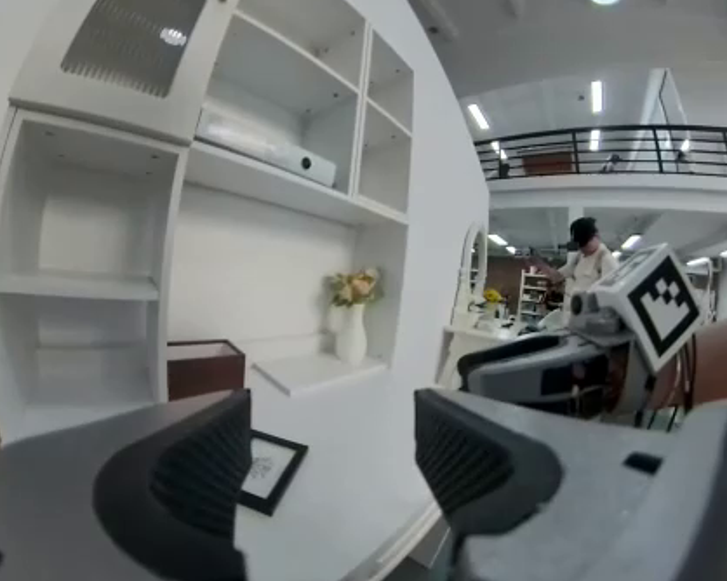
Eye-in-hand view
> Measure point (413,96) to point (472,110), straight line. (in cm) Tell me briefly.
The estimated distance from point (472,110) to point (413,96) is 461.6 cm.
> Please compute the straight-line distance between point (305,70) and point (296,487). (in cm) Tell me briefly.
From point (305,70) to point (296,487) it is 87.3 cm.
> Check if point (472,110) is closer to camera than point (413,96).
no
